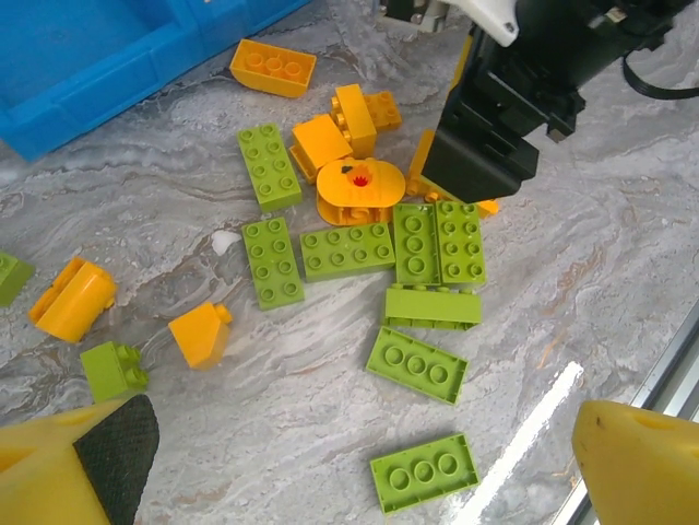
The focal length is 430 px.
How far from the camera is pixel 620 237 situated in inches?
13.55

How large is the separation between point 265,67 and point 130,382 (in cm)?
25.5

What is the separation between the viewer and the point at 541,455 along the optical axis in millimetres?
286

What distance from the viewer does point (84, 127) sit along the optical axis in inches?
12.12

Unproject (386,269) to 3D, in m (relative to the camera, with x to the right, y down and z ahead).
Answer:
(0.023, 0.005, 0.319)

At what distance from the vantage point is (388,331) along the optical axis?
296mm

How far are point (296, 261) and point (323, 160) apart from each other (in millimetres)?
76

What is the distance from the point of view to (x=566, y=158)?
14.37 inches

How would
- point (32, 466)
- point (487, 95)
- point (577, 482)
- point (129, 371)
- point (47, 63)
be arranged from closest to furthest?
1. point (32, 466)
2. point (487, 95)
3. point (129, 371)
4. point (577, 482)
5. point (47, 63)

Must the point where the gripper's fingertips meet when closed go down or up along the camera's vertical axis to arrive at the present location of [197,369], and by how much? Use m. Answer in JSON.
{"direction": "down", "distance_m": 0.031}

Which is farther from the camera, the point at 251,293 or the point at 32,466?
the point at 251,293

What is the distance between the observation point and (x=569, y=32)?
7.56 inches

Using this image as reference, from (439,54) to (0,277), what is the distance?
385 millimetres

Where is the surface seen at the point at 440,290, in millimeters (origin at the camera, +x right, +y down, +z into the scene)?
(58, 18, 289)

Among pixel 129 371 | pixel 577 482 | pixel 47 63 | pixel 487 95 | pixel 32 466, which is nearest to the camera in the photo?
pixel 32 466

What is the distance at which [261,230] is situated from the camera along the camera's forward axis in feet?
1.02

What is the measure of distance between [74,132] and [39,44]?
4.66 inches

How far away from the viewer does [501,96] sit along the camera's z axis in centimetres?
20.9

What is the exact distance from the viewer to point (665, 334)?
321mm

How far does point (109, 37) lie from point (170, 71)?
8.9cm

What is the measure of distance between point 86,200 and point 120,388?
0.499ft

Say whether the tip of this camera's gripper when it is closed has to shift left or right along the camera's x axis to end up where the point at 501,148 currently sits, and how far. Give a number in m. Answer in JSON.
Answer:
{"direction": "right", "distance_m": 0.078}

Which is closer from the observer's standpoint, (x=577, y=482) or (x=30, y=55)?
(x=577, y=482)

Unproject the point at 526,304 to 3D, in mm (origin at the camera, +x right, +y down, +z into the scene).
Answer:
(129, 31, 320)

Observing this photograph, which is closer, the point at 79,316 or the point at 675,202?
the point at 79,316

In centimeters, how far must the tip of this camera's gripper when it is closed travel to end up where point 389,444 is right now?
20.7

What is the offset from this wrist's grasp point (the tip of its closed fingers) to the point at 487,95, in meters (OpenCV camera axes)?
(0.066, -0.119, 0.122)
